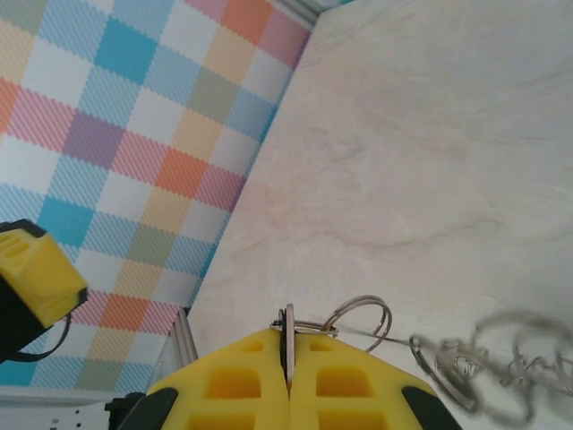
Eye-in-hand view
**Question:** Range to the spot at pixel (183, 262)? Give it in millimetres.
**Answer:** 817mm

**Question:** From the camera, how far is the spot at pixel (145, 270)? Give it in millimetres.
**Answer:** 784mm

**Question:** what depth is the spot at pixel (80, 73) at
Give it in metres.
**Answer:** 0.622m

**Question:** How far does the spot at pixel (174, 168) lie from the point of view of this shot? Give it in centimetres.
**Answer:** 73.8cm

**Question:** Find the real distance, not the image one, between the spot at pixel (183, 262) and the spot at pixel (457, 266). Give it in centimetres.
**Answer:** 64.7cm

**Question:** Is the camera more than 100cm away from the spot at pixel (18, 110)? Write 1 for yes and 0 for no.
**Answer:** 0

